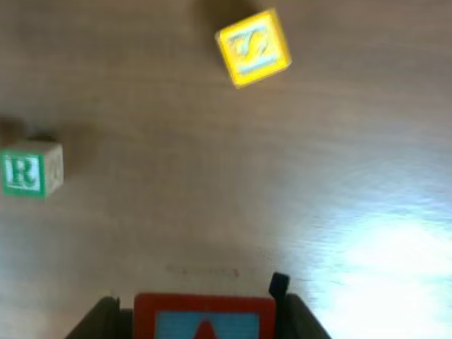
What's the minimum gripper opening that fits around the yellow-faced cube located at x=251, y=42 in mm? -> 33 mm.
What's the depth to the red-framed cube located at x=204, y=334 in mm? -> 75 mm.
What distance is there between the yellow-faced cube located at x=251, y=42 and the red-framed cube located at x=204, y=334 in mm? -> 170 mm.
